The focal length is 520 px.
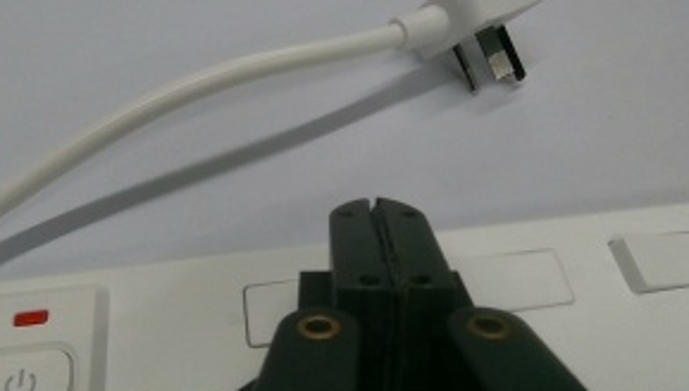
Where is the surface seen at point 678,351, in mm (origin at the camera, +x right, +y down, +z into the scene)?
(73, 34, 115)

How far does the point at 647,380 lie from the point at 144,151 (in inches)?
5.78

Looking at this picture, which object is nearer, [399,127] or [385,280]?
[385,280]

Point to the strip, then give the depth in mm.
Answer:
[175, 323], 107 mm

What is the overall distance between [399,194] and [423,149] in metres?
0.020

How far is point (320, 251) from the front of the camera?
0.351 feet

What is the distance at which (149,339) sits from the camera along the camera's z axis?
104 millimetres

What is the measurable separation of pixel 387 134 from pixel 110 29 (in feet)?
0.360

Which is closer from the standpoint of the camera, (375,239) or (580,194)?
(375,239)

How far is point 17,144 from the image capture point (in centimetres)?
15.8

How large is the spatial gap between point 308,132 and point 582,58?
11.2 centimetres

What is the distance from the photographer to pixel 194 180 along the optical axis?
15.7cm

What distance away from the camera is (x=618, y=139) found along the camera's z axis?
0.182 meters

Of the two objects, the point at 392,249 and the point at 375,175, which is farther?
the point at 375,175

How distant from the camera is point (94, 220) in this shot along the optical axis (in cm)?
14.6

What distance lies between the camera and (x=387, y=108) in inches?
7.07

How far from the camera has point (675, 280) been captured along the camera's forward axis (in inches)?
4.86

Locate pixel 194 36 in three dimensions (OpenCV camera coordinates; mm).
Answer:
(-56, -58, 191)
